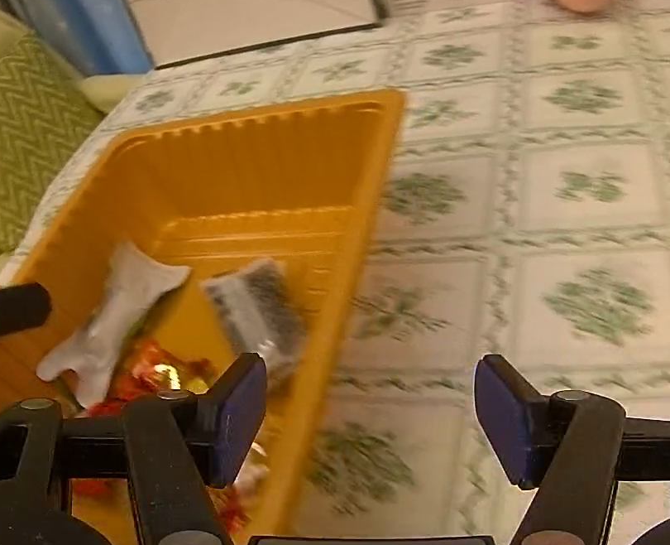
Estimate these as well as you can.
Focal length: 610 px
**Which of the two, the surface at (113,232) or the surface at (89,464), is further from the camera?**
the surface at (113,232)

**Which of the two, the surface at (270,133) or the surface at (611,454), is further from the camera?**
the surface at (270,133)

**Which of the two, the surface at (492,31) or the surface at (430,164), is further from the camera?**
the surface at (492,31)

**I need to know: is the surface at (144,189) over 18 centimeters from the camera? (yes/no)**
yes

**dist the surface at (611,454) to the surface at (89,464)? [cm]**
7 centimeters

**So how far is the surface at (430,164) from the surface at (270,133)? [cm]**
10 centimeters

